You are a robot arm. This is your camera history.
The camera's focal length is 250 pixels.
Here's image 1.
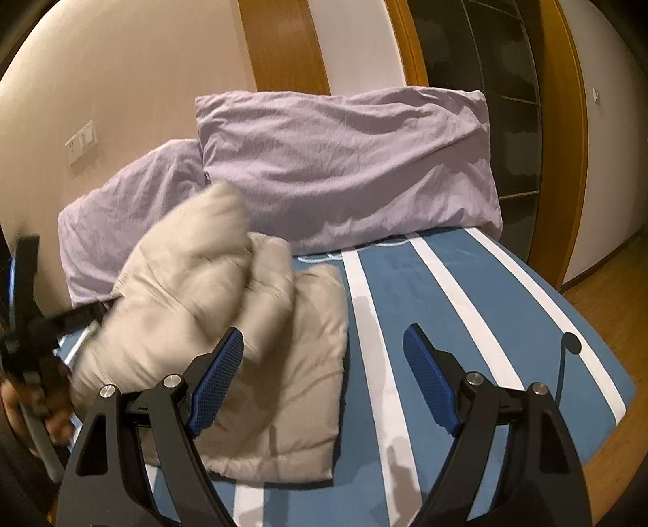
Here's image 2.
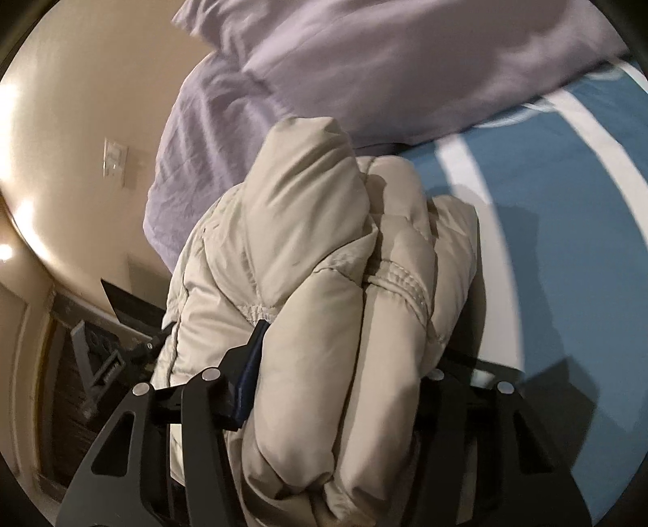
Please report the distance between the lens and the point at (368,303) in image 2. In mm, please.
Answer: Roughly 83 millimetres.
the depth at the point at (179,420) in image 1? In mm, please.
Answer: Somewhere near 52 millimetres.
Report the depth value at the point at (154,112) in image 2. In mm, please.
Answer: I'd estimate 364 millimetres.
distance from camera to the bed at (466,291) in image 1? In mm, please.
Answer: I'd estimate 306 millimetres.
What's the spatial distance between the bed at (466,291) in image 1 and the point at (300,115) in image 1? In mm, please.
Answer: About 400 millimetres.
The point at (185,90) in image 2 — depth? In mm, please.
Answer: 273 millimetres, roughly.
